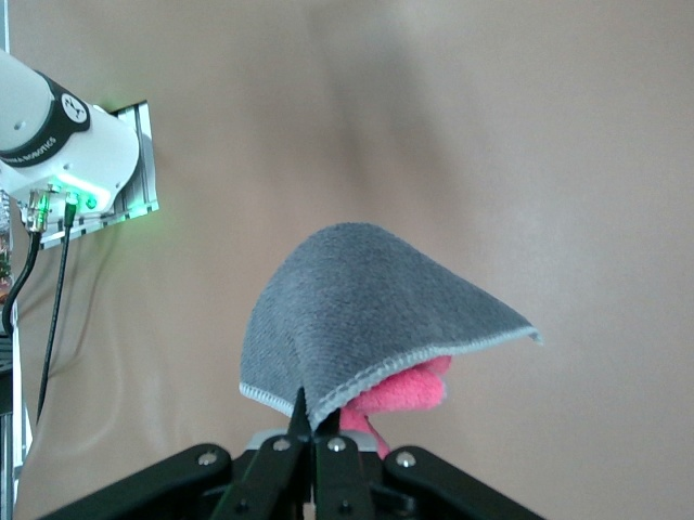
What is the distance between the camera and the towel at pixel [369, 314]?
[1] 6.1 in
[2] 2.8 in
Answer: 1
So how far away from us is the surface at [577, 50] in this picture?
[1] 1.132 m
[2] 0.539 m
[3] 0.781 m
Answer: 2
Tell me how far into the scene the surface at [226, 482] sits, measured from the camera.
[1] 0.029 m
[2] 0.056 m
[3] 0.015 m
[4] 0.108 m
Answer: 4
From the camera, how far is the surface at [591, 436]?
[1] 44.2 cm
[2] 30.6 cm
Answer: 1
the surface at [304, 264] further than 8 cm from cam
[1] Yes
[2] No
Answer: 1
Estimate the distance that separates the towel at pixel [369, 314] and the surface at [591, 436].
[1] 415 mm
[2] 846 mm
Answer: 1
